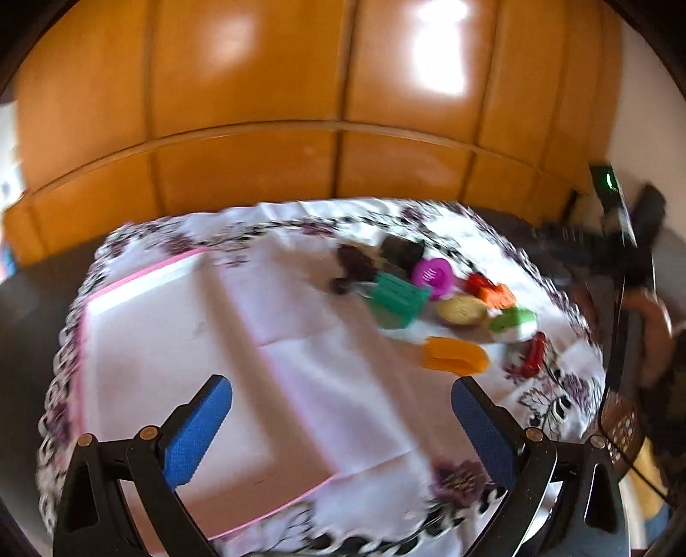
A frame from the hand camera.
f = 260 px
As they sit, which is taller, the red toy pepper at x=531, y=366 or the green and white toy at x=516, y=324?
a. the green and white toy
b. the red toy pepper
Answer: a
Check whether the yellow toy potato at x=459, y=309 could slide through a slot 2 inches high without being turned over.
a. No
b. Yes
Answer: b
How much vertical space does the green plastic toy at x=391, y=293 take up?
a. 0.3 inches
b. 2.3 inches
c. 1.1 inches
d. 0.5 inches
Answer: c
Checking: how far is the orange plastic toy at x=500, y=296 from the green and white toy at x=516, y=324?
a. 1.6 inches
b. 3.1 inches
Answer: b
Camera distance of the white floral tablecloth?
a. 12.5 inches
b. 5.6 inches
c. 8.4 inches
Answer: b
